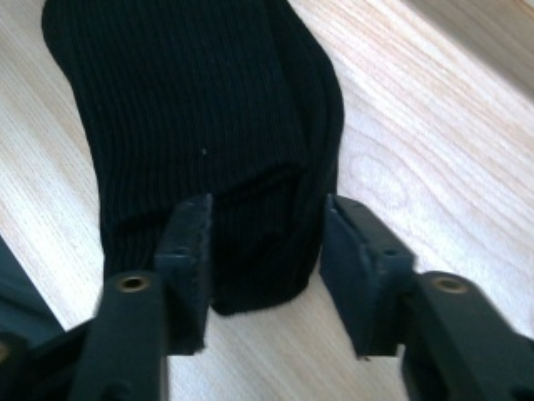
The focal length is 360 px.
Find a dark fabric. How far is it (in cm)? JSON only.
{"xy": [201, 77], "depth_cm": 12.3}
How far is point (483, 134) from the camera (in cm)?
12.7
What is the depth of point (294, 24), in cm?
12.7
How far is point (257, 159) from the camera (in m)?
0.111
